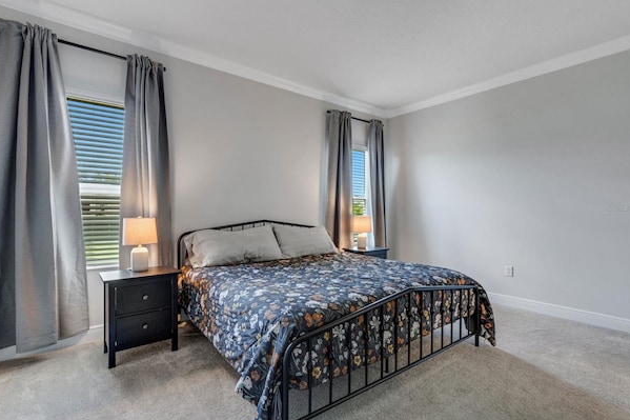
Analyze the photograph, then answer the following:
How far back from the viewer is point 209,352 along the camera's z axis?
2579 millimetres

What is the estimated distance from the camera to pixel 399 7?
2.56m

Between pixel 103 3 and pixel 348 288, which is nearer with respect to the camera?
pixel 348 288

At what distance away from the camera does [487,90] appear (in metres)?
4.07

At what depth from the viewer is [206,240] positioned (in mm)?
2972

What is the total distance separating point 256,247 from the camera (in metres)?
3.08

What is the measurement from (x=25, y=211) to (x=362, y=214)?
13.0ft

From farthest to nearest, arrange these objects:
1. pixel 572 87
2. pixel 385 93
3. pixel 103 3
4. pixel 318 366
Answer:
pixel 385 93 → pixel 572 87 → pixel 103 3 → pixel 318 366

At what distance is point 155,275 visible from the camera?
8.21 feet

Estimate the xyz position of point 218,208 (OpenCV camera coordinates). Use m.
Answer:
(-1.07, -0.01, 3.44)

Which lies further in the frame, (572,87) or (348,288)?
(572,87)

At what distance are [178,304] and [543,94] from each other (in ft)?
14.6

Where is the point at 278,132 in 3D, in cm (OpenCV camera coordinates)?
(-47, -99, 394)

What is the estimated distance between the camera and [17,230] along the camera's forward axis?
7.53 ft

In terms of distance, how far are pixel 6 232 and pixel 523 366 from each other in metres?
4.05

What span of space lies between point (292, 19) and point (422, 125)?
2.83 metres

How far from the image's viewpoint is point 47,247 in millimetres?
2409

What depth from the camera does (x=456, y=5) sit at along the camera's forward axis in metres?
2.53

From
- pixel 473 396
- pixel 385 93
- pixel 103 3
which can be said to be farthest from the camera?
pixel 385 93

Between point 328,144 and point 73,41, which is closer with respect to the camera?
point 73,41

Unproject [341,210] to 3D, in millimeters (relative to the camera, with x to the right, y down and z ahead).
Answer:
(369, -2, 4451)

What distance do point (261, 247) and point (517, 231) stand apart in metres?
3.07

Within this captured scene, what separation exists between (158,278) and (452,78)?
13.0ft
